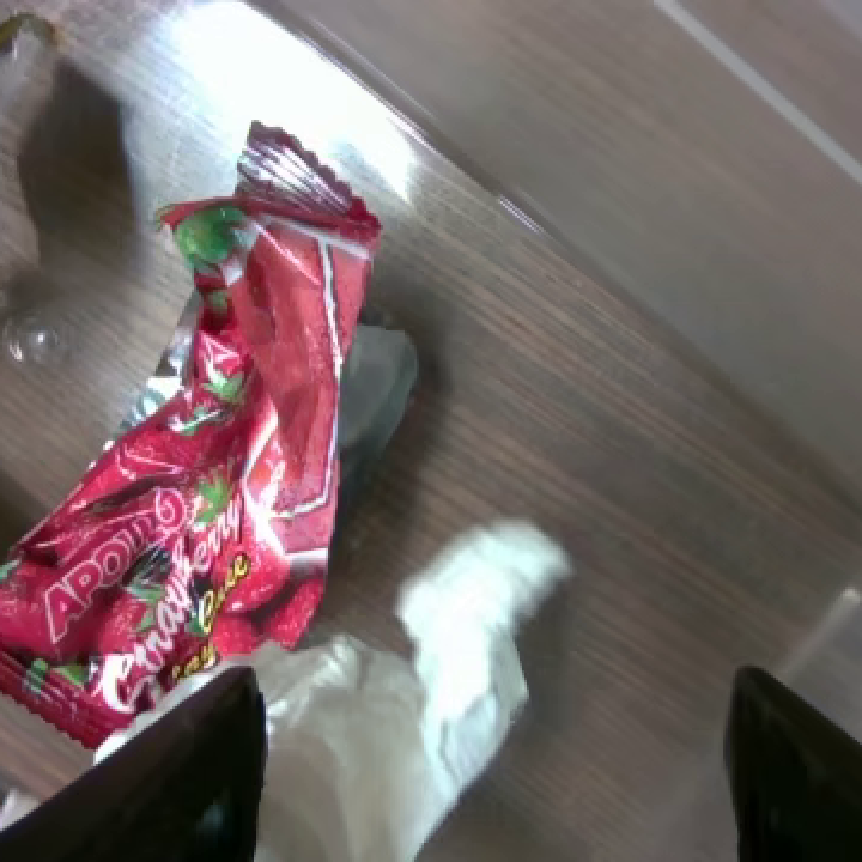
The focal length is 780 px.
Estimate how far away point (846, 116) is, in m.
0.16
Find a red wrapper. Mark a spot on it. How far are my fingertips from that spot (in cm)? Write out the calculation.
Where the fingertips would meet: pixel (493, 708), depth ≈ 9.5 cm
Red wrapper: pixel (161, 575), depth ≈ 13.9 cm
Forward = object depth − fingertip depth = 13.9 − 9.5 = 4.4 cm
Right of the fingertips ≈ -6.0 cm
Down from the fingertips ≈ -0.8 cm
Straight-line distance = √(forward² + right² + down²) = √(4.4² + (-6.0)² + (-0.8)²) = 7.5 cm
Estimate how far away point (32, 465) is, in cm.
15.8
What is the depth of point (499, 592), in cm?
16.2
